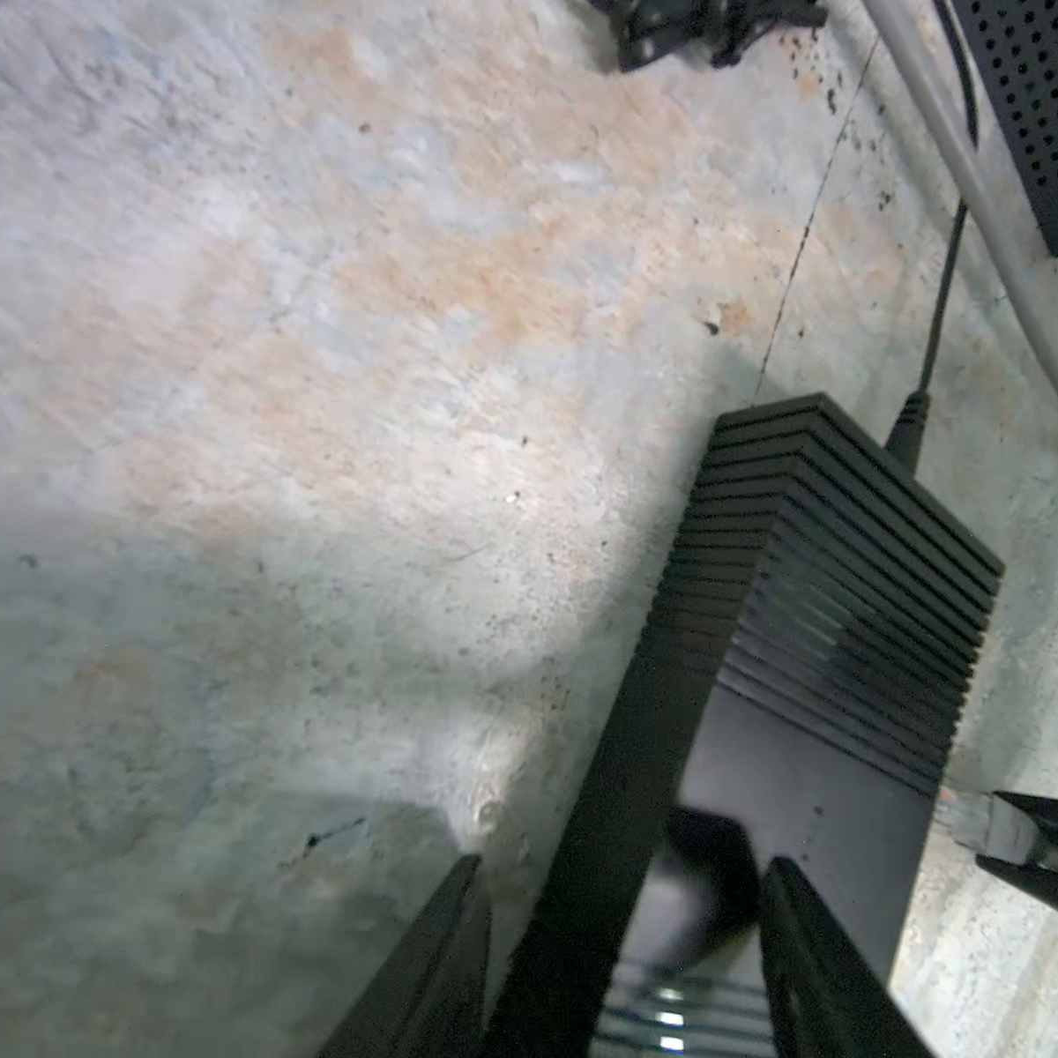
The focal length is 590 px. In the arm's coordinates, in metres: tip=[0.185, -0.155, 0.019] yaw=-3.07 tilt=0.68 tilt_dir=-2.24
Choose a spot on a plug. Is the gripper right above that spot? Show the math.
Plug: pixel (972, 821)
Where the gripper would land: (609, 887)
Gap right in the image ~ 0.101 m
Gap up in the image ~ -0.011 m (measured in the arm's xy plane; from this camera angle, the point appears above the landing spot)
Image right, in the arm's axes = (cos(yaw), sin(yaw)) = (cos(-3.07), sin(-3.07)) = (-0.997, -0.072)
Image up, in the arm's axes = (-sin(yaw), cos(yaw)) = (0.072, -0.997)
Move = gap right * image right + gap up * image up = 0.101 * (-0.997, -0.072) + (-0.011) * (0.072, -0.997) = (-0.101, 0.004) m
New position = tip + move = (0.185, -0.155) + (-0.101, 0.004) = (0.084, -0.151) m
Length of the move = sqrt((-0.101)**2 + 0.004**2) = 0.101 m
Lined up (within 0.02 m)? 0.101 >= 0.02, so no
